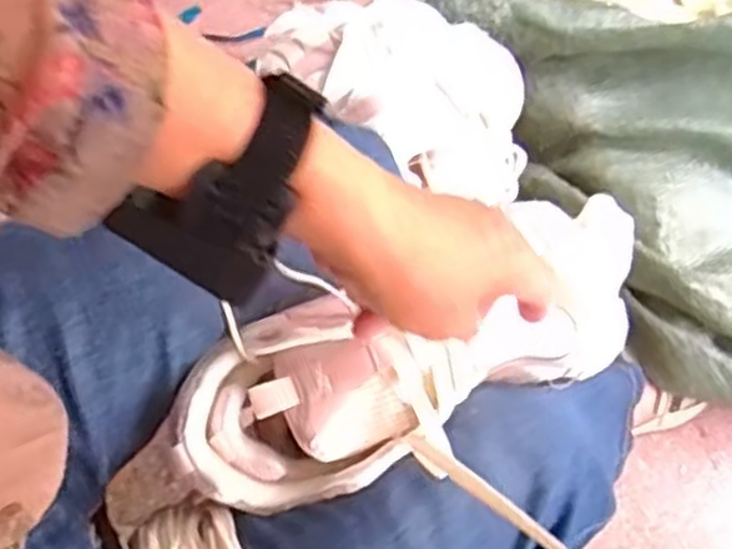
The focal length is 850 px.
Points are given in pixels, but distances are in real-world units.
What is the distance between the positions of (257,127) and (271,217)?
31 millimetres

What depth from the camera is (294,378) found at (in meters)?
0.44

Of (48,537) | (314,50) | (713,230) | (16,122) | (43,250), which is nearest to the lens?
(16,122)

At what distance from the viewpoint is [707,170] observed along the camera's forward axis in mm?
809

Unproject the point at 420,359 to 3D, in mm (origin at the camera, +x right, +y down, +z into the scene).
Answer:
(28, 44, 441)

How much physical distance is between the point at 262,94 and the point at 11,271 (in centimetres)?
20.7

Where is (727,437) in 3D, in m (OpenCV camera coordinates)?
(0.373, 0.168, 0.898)

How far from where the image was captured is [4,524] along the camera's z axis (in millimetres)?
276

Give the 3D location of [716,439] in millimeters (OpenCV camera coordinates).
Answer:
(362, 171, 898)

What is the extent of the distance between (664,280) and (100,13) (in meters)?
0.62

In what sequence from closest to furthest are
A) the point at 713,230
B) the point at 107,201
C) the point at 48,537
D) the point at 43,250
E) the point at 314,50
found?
1. the point at 107,201
2. the point at 48,537
3. the point at 43,250
4. the point at 314,50
5. the point at 713,230

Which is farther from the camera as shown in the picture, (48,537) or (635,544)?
(635,544)

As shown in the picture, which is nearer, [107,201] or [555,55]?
[107,201]

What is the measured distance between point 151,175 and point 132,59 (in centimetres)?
4.2

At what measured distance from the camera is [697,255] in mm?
778

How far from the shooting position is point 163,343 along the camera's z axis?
1.423ft

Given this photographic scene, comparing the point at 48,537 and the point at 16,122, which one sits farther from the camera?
the point at 48,537

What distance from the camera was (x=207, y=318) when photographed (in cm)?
44.0

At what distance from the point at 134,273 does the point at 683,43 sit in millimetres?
590

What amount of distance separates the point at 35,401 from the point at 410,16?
466 millimetres

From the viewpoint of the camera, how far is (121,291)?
426 mm

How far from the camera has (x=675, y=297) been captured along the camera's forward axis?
761 mm

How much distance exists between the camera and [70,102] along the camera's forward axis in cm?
25.3
